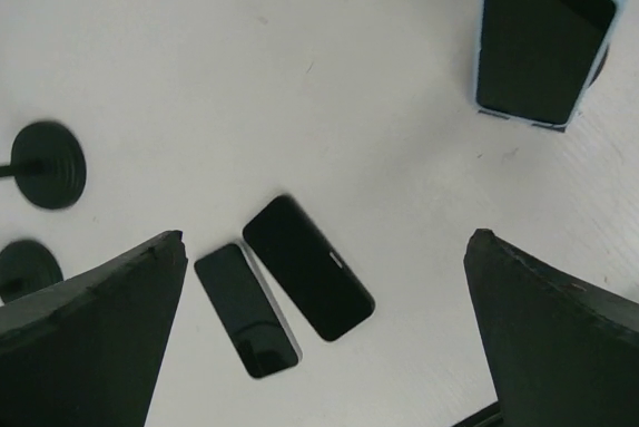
Q: Need to know how long the phone at (307, 268) is before moving on.
A: 5.8 in
Q: What's the depth of the phone at (307, 268) in this frame?
A: 18.8 in
